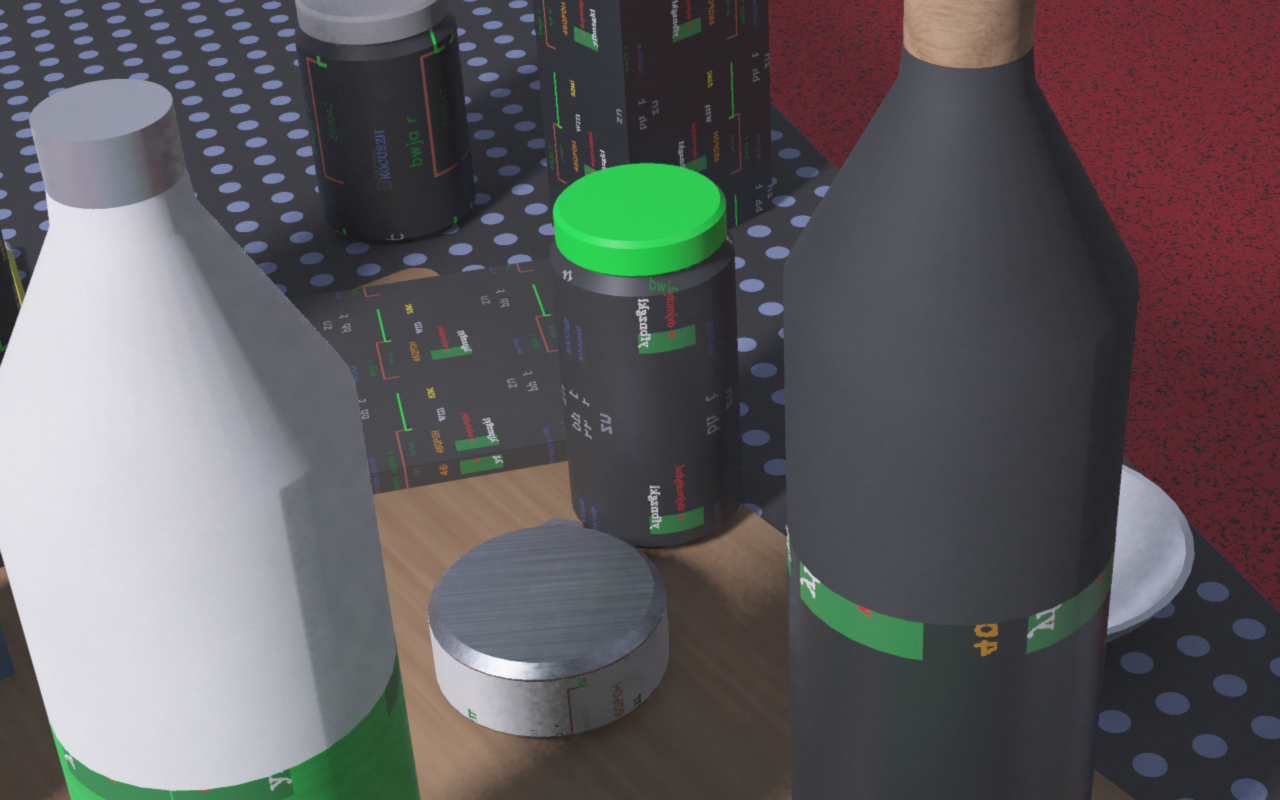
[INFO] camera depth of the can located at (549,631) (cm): 71
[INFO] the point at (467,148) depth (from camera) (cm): 103
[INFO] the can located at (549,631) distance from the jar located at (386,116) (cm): 35
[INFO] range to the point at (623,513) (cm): 79
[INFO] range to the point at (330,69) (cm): 97
